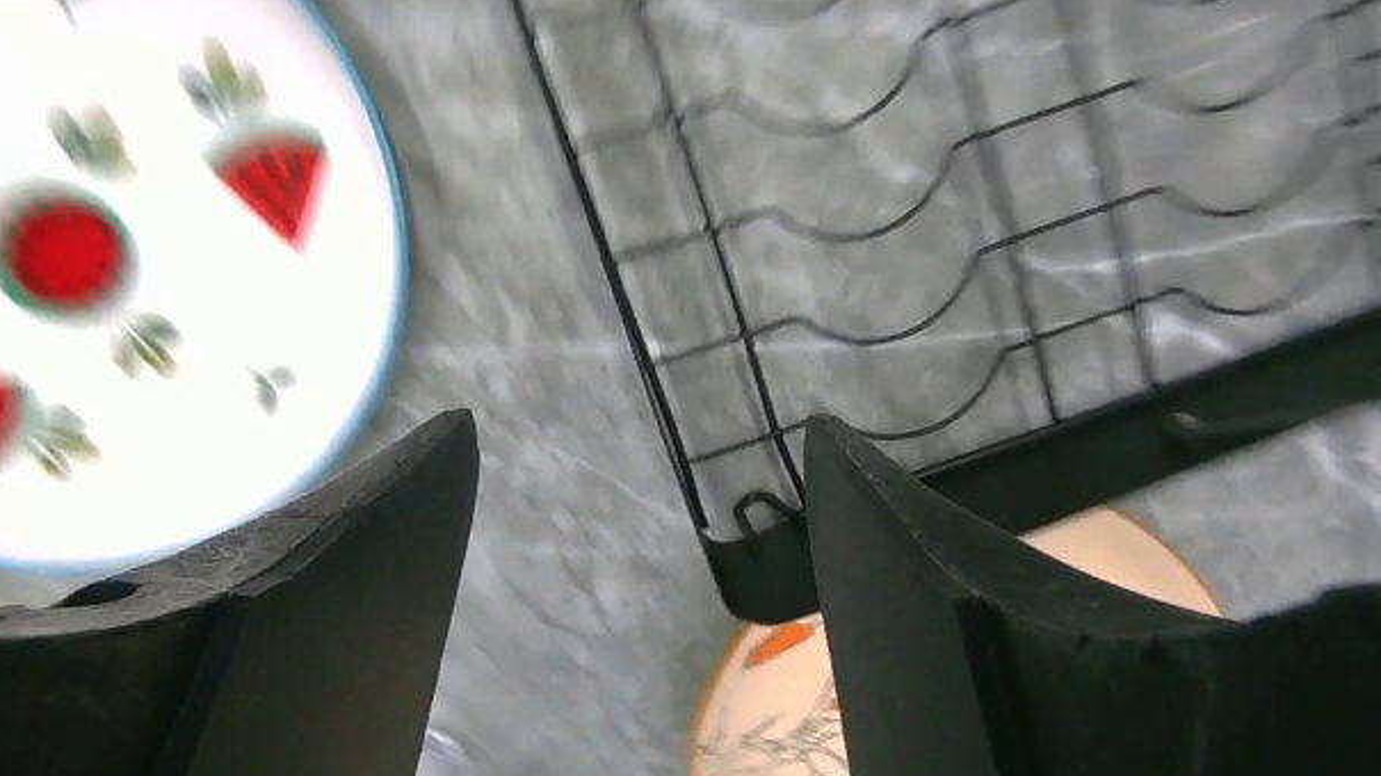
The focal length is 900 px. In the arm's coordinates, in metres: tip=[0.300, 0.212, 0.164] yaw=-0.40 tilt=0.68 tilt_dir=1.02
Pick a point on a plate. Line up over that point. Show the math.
Plate: at (165, 217)
Spot straight below the gripper: (600, 285)
Offset right in the image ~ -0.131 m
Offset up in the image ~ 0.025 m
Image right, in the arm's axes = (cos(yaw), sin(yaw)) = (cos(-0.40), sin(-0.40)) = (0.921, -0.389)
Image up, in the arm's axes = (-sin(yaw), cos(yaw)) = (0.389, 0.921)
Move = offset right * image right + offset up * image up = -0.131 * (0.921, -0.389) + 0.025 * (0.389, 0.921) = (-0.111, 0.074) m
Target = tip + move = (0.300, 0.212) + (-0.111, 0.074) = (0.189, 0.286) m
Length of the move = sqrt((-0.111)**2 + 0.074**2) = 0.133 m
Lined up before moving (within 0.02 m)? 0.133 >= 0.02, so no
